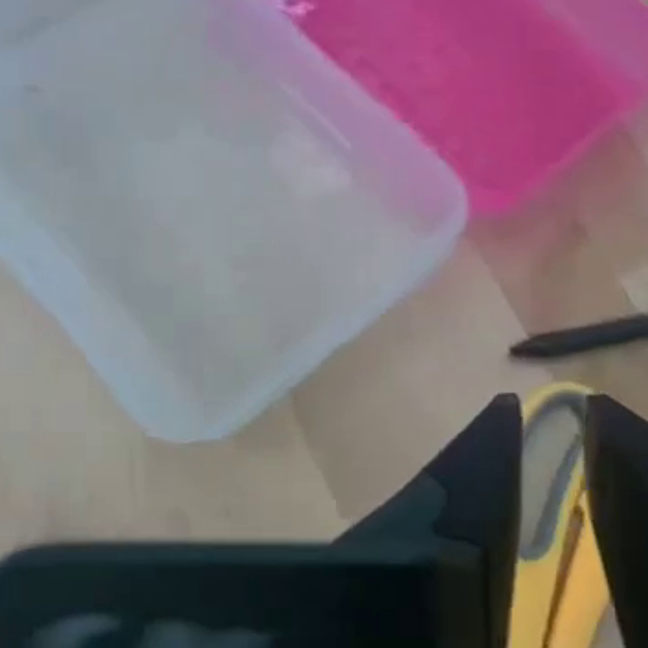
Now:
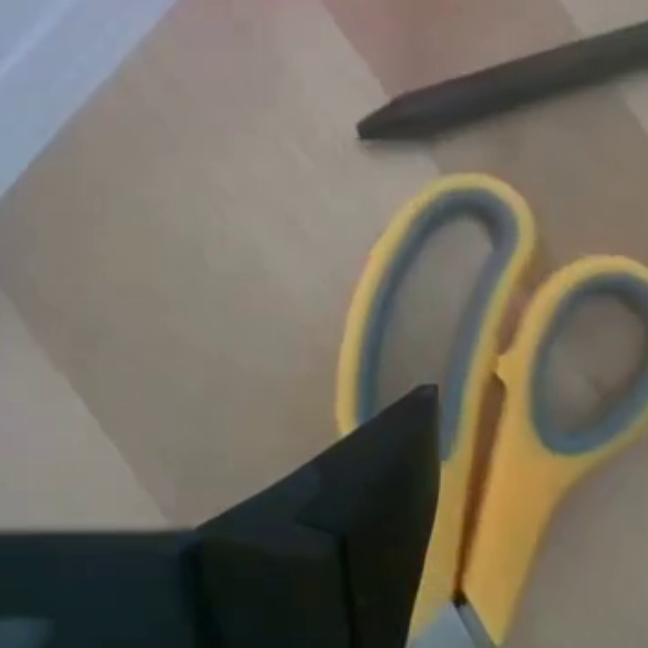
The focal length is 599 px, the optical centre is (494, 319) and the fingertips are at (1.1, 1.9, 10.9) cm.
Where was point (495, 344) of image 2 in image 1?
[580, 485]
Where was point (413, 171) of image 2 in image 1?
[539, 376]
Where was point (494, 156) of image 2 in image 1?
[586, 372]
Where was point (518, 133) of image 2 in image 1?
[600, 359]
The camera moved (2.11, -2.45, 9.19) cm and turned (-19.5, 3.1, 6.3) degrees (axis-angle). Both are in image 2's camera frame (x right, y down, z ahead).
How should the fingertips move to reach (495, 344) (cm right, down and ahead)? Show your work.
Same point in image 1: (580, 485)
Lens distortion: small
With the camera's turn undone = (580, 485) rotated by (19.5, -3.1, -6.3) degrees = (551, 269)
Shift in y = 269 - 344 = -75 px
Pixels from centre = 269 - 319 = -50 px
Depth = (focal length · move down - pixels from centre · move ahead) / shift = (599 · (-2.45) - (-50) · 9.19) / (-75) = (-1467.55 - (-459.5)) / (-75) = -1008.05 / (-75) = 13.4 cm
Right of the camera = (x - centre x) · depth / focal length = (495 - 494) · 13.4 / 599 = 0.0 cm
Down from the camera = (y - centre y) · depth / focal length = (344 - 319) · 13.4 / 599 = 0.6 cm
Offset = (right, down, depth) - fingertips = (0.0, 0.6, 13.4) - (1.1, 1.9, 10.9) = (-1.1, -1.3, 2.5) cm
Between the fingers? no
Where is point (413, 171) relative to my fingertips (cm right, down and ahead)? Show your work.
Same point in image 1: (539, 376)
Lens distortion: small
With the camera's turn undone = (539, 376) rotated by (19.5, -3.1, -6.3) degrees = (502, 166)
Shift in x = 502 - 413 = 89 px
Pixels from centre = 502 - 494 = 8 px
Depth = (focal length · move right - pixels from centre · move ahead) / shift = (599 · 2.11 - 8 · 9.19) / 89 = (1263.89 - 73.52) / 89 = 1190.37 / 89 = 13.4 cm
Right of the camera = (x - centre x) · depth / focal length = (413 - 494) · 13.4 / 599 = -1.8 cm
Down from the camera = (y - centre y) · depth / focal length = (171 - 319) · 13.4 / 599 = -3.3 cm
Offset = (right, down, depth) - fingertips = (-1.8, -3.3, 13.4) - (1.1, 1.9, 10.9) = (-2.9, -5.2, 2.5) cm
Between the fingers? no
